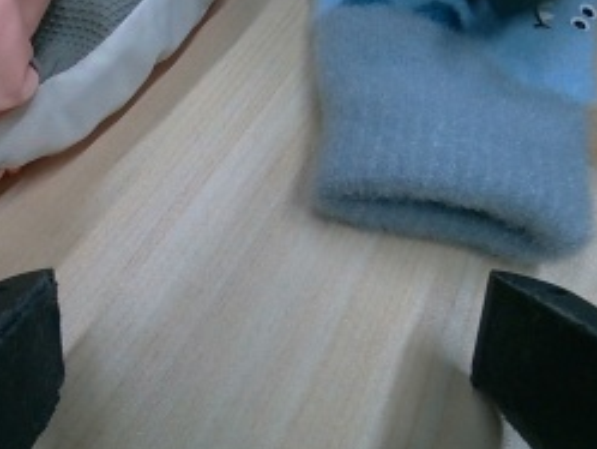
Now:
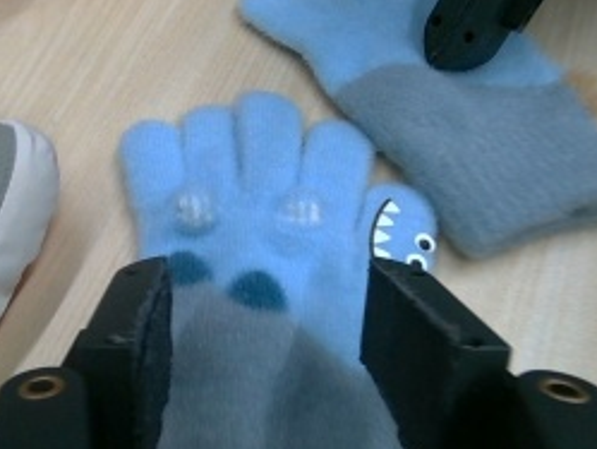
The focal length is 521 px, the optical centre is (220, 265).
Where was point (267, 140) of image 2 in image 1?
out of view
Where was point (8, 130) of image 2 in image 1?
out of view
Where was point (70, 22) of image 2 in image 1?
out of view
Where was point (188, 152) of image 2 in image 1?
out of view
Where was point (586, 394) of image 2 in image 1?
on the gripper
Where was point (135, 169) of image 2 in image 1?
out of view
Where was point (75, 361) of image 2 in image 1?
on the gripper
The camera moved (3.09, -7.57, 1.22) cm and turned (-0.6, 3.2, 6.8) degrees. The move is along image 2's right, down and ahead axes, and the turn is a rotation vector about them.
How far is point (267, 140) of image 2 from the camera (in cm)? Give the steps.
In image 1: out of view, so can't triangulate
Estimated depth ≈ 14.7 cm
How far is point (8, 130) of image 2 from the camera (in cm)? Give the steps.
In image 1: out of view, so can't triangulate
Estimated depth ≈ 12.5 cm
